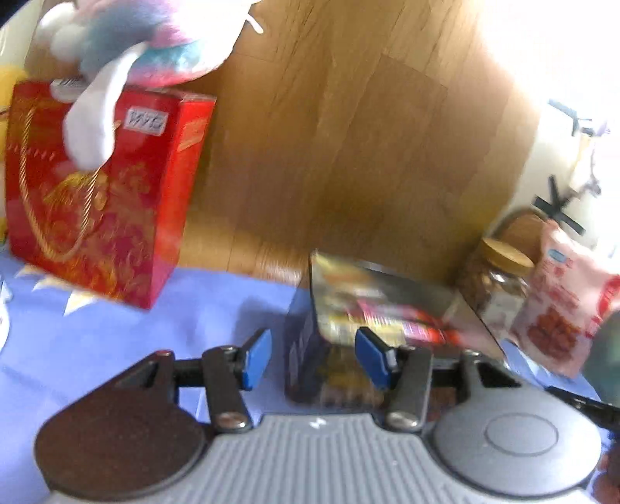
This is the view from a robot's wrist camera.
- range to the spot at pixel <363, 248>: 38.7 cm
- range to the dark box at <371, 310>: 23.5 cm
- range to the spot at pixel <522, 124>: 28.6 cm
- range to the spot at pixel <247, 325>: 27.6 cm
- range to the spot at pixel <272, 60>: 24.4 cm
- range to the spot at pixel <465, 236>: 38.8 cm
